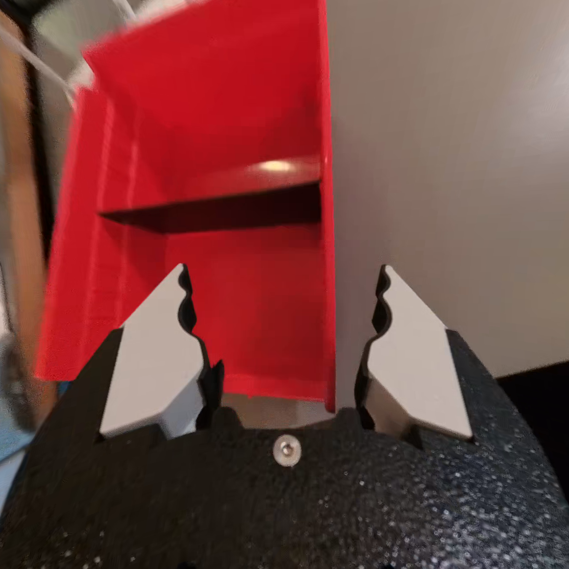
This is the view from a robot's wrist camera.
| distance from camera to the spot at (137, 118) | 24.5 cm |
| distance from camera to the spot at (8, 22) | 40.2 cm |
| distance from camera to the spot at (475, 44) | 21.6 cm |
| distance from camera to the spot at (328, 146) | 13.1 cm |
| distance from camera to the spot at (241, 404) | 23.6 cm |
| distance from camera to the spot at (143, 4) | 35.6 cm |
